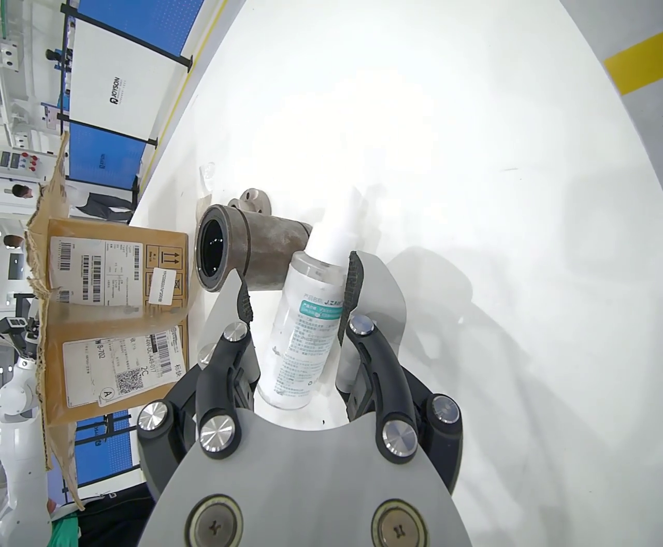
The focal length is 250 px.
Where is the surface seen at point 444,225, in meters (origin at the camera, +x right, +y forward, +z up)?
(0.062, 0.118, 0.021)

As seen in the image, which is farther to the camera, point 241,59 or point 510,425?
point 241,59

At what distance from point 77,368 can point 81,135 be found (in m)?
4.41

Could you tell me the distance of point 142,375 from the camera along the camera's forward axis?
0.32 m

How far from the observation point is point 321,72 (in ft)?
0.60

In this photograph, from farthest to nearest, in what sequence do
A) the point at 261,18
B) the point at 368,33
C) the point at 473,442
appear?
the point at 261,18 > the point at 368,33 > the point at 473,442

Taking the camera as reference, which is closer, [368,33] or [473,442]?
[473,442]

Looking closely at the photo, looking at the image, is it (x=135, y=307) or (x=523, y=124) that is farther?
(x=135, y=307)

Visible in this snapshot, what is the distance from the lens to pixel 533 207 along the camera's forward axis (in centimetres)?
9.4

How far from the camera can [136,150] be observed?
356.1cm

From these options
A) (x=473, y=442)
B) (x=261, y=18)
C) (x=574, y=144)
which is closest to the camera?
(x=574, y=144)

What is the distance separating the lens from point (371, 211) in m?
0.15

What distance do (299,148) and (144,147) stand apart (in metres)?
4.45

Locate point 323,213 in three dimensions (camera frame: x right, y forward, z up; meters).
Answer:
(0.004, 0.176, 0.039)

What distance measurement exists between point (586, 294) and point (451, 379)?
63 millimetres

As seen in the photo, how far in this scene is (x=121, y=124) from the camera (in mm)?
3116

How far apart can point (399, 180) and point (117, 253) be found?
359 mm

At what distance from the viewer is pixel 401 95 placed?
0.14 metres

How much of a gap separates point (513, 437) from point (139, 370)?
39.1cm

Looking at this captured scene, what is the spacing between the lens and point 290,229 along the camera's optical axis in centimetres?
17.2

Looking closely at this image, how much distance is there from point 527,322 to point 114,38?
3680mm

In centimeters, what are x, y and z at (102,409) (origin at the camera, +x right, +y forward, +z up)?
(-25.3, 28.9, -16.6)

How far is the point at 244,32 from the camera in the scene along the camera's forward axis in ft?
0.89
